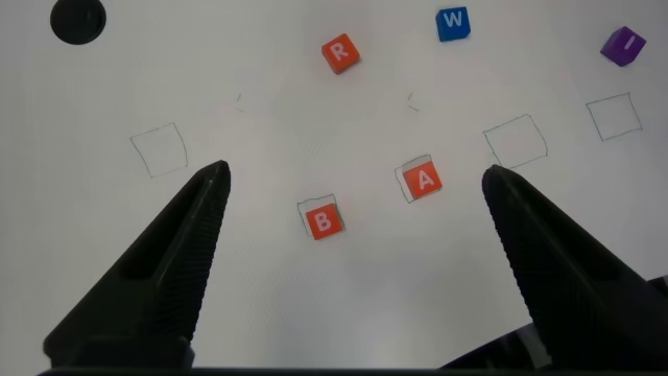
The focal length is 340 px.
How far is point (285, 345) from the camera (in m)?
0.34
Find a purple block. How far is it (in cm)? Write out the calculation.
Pixel: (622, 47)
Edges: (609, 37), (637, 56)
Apparent size = sqrt((637 - 609)**2 + (56 - 37)**2) = 34 px
Physical size ~ 3.6 cm
Distance from the camera = focal length * physical size / apparent size = 340 * 3.6 / 34 = 36.0 cm
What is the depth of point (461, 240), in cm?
35.8
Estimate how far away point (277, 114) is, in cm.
36.2
